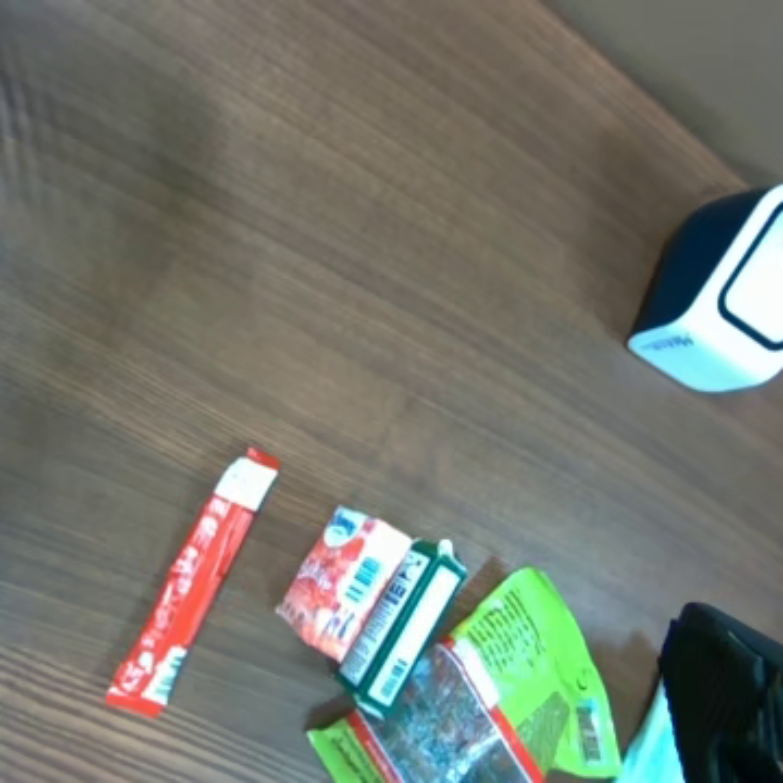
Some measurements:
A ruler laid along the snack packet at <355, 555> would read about 0.072 m.
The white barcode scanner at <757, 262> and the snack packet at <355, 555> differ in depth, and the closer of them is the snack packet.
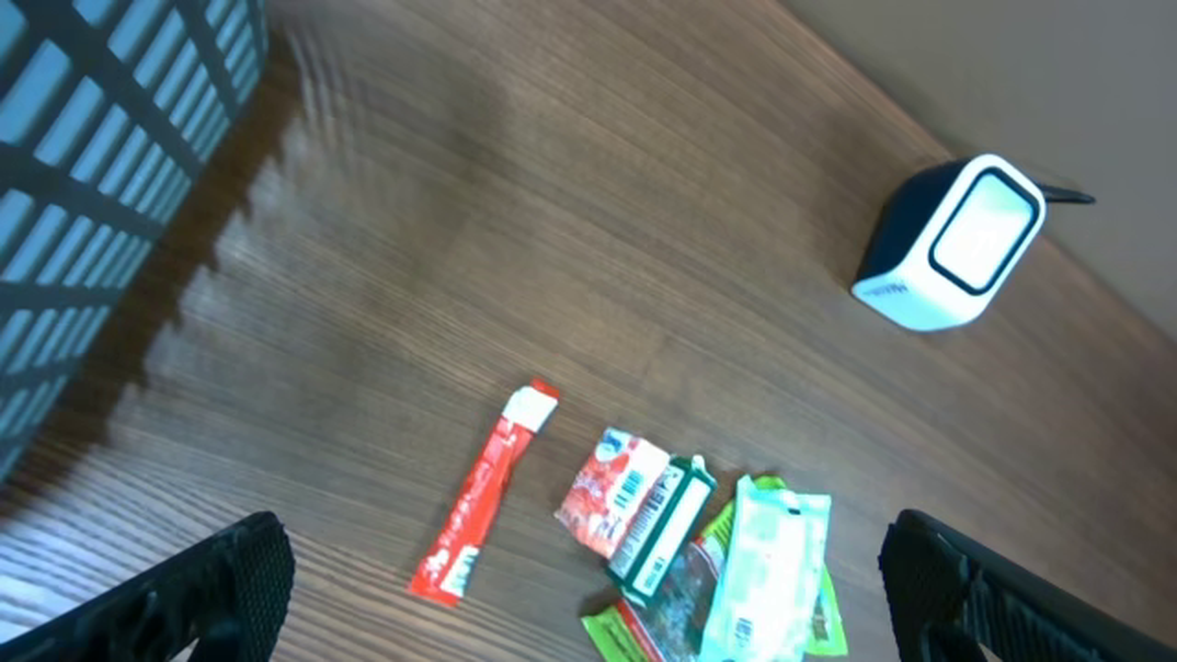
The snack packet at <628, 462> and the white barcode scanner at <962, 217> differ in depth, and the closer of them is the snack packet.
